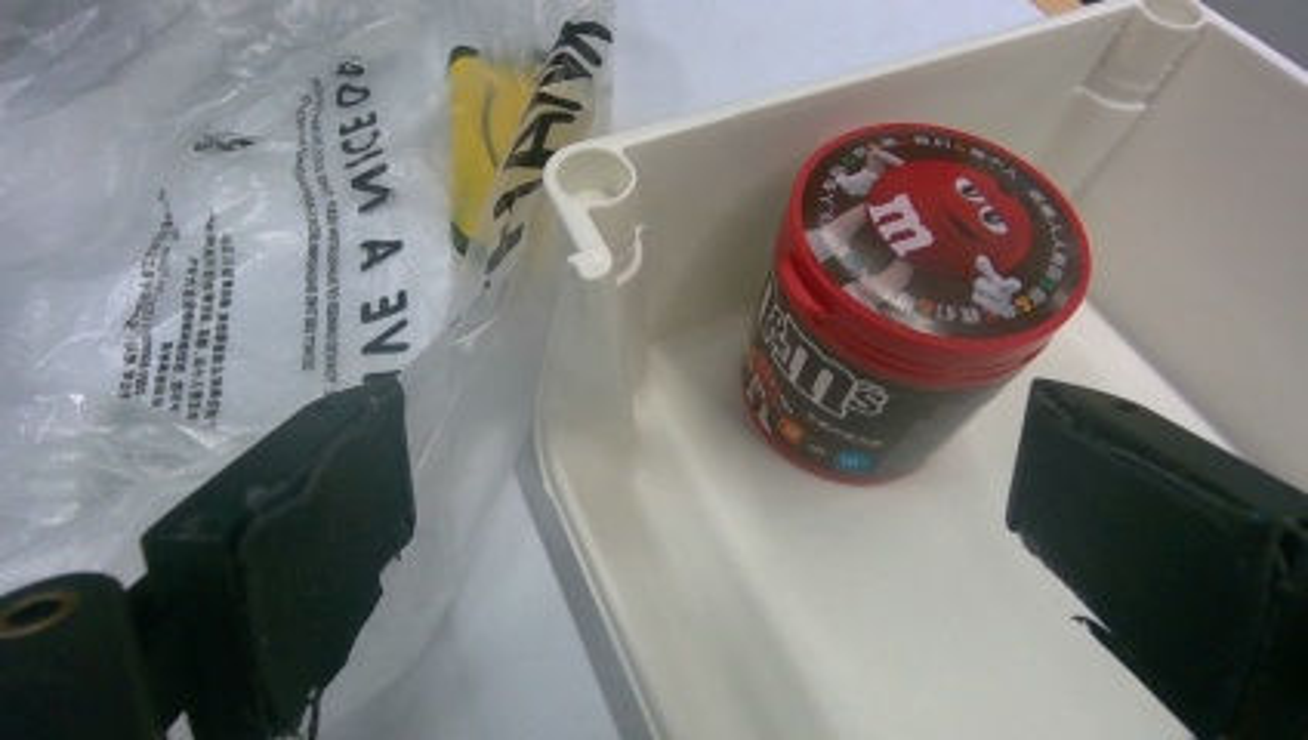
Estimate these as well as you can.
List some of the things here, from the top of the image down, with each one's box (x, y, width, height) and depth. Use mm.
white plastic bin: [521, 0, 787, 740], 173 mm
clear plastic bag: [0, 0, 611, 734], 222 mm

